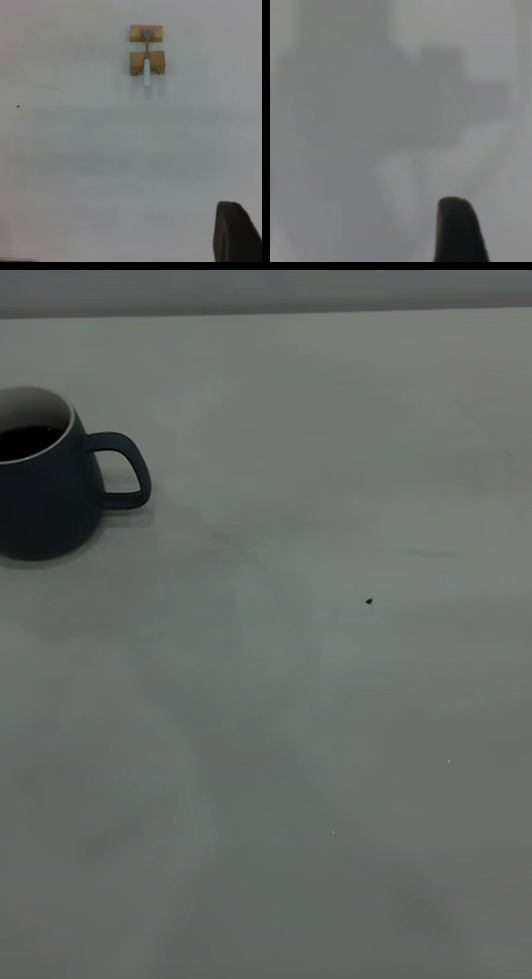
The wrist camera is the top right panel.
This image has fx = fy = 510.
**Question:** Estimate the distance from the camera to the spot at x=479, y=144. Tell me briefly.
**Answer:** The camera is 0.312 m from the spot at x=479, y=144.

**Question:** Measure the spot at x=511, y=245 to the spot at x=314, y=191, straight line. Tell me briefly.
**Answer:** approx 0.130 m

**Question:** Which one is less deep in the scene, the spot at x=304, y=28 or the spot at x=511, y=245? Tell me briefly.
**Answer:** The spot at x=304, y=28, I think.

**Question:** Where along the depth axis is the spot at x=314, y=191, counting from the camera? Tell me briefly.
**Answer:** Depth: 0.314 m.

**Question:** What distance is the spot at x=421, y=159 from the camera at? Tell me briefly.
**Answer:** Estimated at 0.312 m.

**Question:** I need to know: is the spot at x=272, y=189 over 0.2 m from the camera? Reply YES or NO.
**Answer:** YES.

